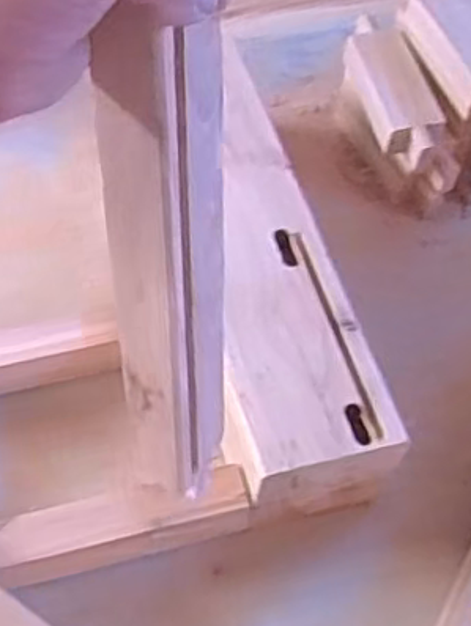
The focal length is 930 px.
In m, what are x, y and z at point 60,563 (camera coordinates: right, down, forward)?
(-0.133, 0.191, 0.699)

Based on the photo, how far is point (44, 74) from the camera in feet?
1.123

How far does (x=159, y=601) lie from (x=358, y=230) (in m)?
0.427

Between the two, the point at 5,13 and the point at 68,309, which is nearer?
the point at 5,13

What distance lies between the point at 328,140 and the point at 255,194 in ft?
0.785

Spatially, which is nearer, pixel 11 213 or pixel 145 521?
pixel 145 521

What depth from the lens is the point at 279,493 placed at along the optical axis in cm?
71.8

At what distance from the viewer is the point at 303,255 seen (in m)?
0.784

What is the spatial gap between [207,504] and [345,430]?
0.390ft

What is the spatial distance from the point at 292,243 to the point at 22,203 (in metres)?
0.304

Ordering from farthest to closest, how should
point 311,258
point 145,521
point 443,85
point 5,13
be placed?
point 443,85, point 311,258, point 145,521, point 5,13

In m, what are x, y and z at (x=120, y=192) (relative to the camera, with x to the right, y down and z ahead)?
(-0.055, -0.057, 0.439)

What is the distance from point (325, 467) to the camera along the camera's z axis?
0.687 metres

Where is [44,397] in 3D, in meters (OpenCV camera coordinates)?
(-0.169, 0.075, 0.813)

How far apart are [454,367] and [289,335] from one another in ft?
0.663

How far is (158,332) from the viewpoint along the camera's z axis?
491 mm

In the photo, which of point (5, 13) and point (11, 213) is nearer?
point (5, 13)

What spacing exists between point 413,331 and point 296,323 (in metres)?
0.187

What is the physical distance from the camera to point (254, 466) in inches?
26.71

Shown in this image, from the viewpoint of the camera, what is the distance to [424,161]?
0.908 m

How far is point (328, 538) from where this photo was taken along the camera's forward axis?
29.75 inches

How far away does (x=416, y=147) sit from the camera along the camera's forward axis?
0.891m

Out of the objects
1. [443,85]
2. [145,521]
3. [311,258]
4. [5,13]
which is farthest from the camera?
[443,85]
